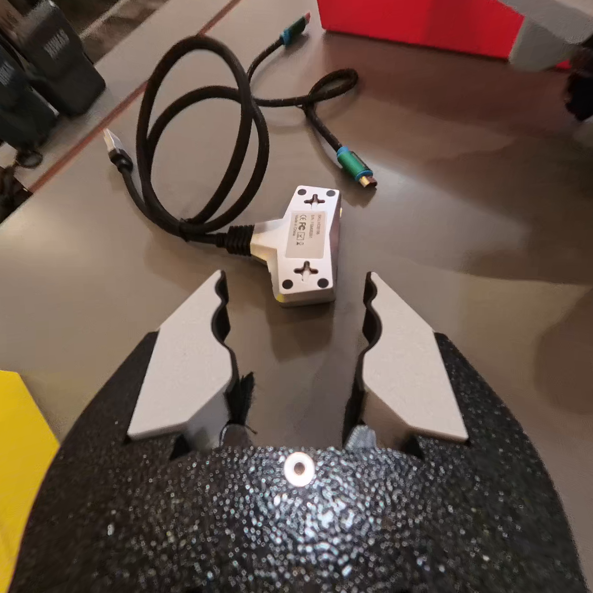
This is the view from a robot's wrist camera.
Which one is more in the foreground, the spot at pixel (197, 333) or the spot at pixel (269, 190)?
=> The spot at pixel (197, 333) is nearer the lens.
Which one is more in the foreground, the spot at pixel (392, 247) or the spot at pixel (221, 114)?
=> The spot at pixel (392, 247) is nearer the lens.
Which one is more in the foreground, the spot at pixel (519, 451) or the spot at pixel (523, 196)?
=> The spot at pixel (519, 451) is nearer the lens.
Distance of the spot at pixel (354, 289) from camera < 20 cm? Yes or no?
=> yes
